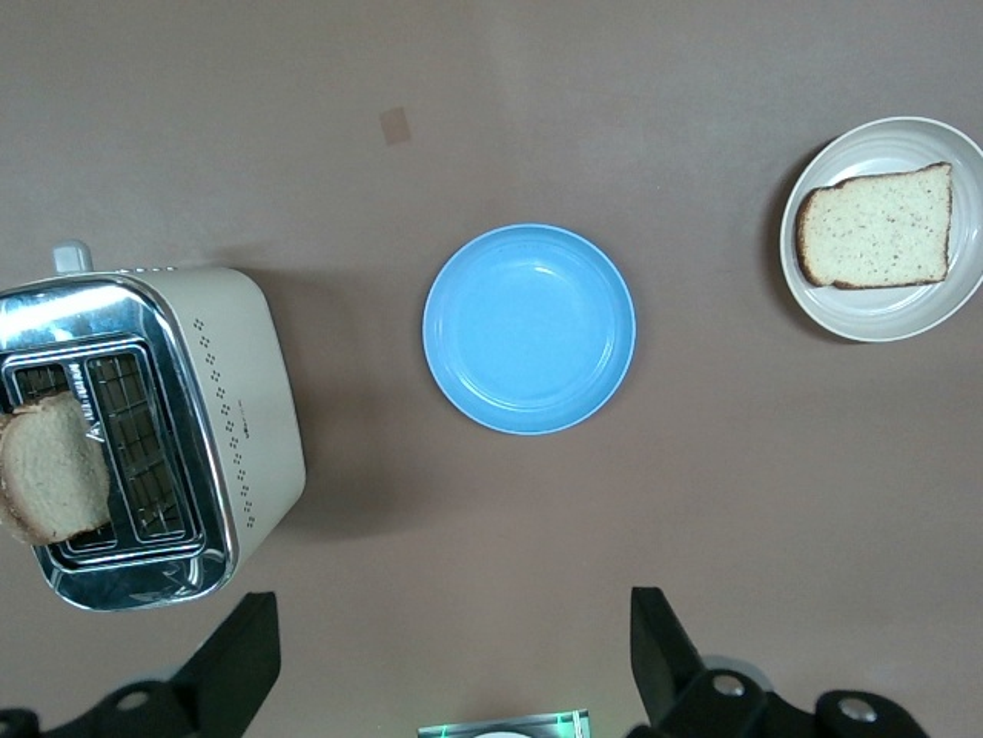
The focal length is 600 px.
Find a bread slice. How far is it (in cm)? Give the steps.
Pixel: (868, 231)
Endpoints: (796, 234), (949, 221)
Size in the image = sqrt((949 - 796)**2 + (234 - 221)**2) = 154 px
Actual size ~ 13.6 cm
Depth = focal length * actual size / size in the image = 600 * 13.6 / 154 = 53.0 cm
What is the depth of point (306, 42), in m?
0.531
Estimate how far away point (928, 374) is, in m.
0.586
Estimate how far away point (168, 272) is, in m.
0.455
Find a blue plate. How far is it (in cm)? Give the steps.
Pixel: (530, 314)
Endpoints: (423, 329), (635, 329)
Size in the image = 635 - 423 = 212 px
Actual size ~ 20.0 cm
Depth = focal length * actual size / size in the image = 600 * 20.0 / 212 = 56.6 cm
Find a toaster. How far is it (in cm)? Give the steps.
Pixel: (169, 357)
Endpoints: (115, 272), (193, 599)
Size in the image = sqrt((193 - 115)**2 + (599 - 272)**2) = 336 px
Actual size ~ 24.5 cm
Depth = focal length * actual size / size in the image = 600 * 24.5 / 336 = 43.8 cm
